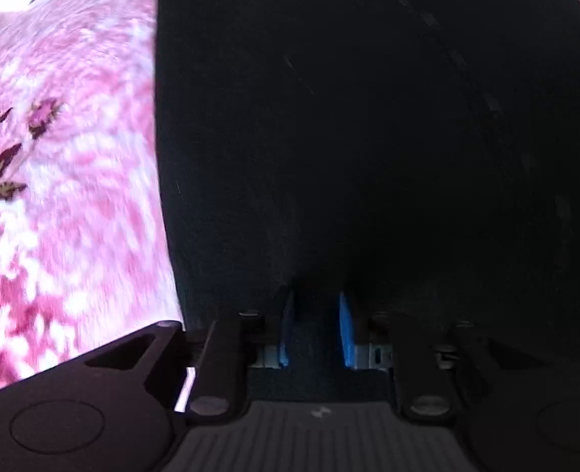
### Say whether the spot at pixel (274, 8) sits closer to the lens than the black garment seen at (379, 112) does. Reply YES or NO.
NO

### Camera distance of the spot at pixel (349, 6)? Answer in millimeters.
250 mm

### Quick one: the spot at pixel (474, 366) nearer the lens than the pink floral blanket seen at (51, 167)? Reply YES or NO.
YES

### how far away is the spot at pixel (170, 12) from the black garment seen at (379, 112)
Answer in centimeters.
21.9 cm

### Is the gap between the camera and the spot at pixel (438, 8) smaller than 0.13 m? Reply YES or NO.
NO

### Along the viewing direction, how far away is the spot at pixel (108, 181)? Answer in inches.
8.9 in

